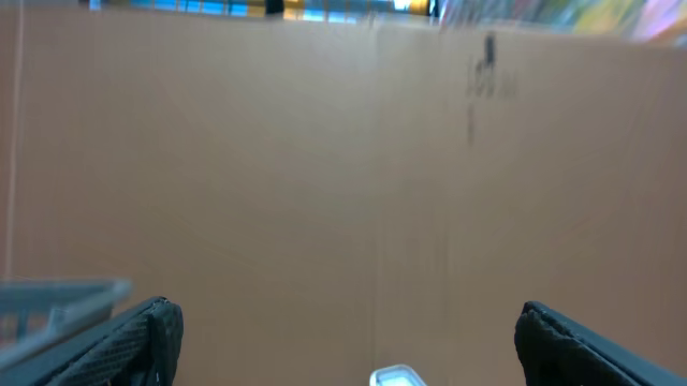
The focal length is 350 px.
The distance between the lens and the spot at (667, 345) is 73.9 centimeters.
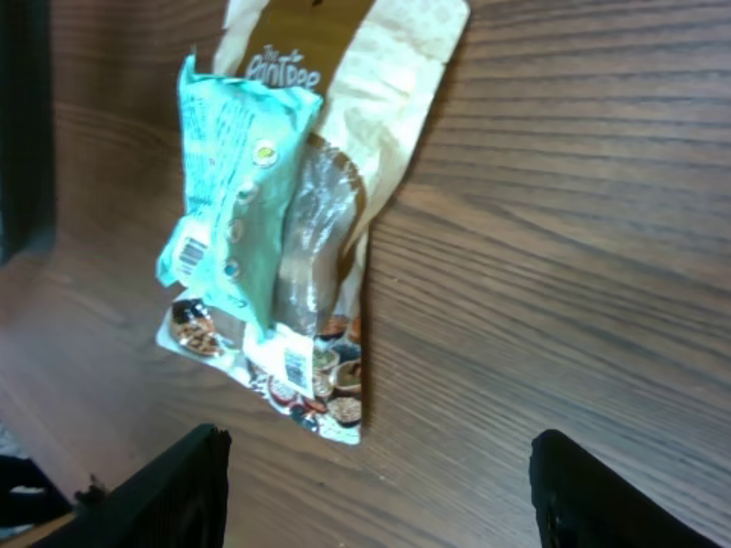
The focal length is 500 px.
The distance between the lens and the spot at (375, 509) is 28.0 centimeters.
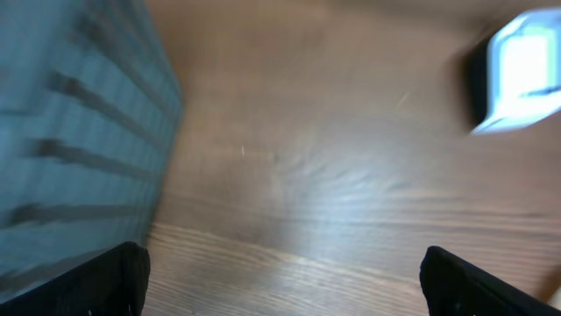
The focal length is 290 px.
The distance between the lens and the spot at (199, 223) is 36.3 centimeters.
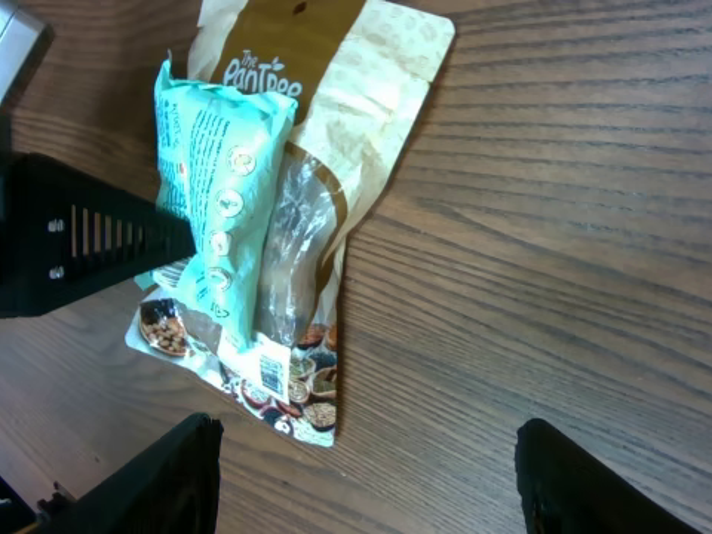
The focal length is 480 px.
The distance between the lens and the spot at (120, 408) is 40.3 centimeters.
